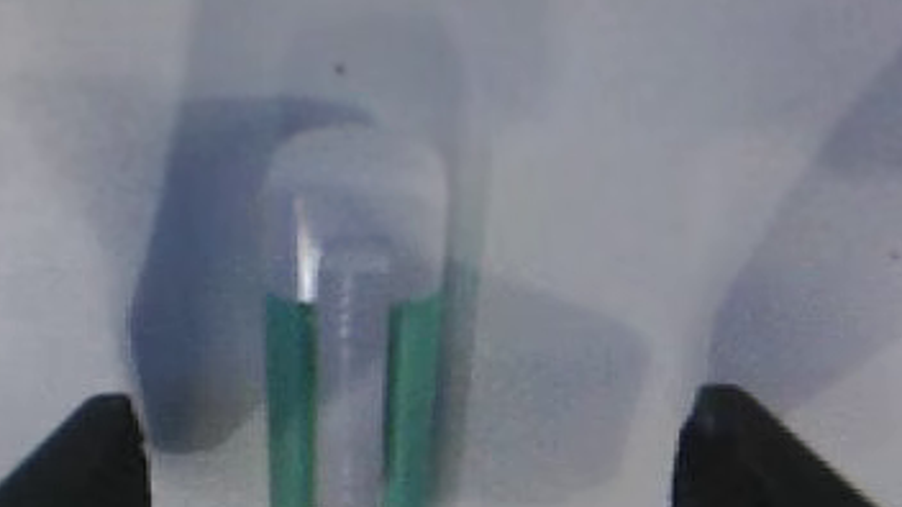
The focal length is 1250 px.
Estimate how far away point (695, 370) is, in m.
0.124
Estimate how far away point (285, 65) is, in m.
0.106
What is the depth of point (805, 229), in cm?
11.5
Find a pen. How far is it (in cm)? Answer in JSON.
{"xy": [354, 201], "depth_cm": 10.2}
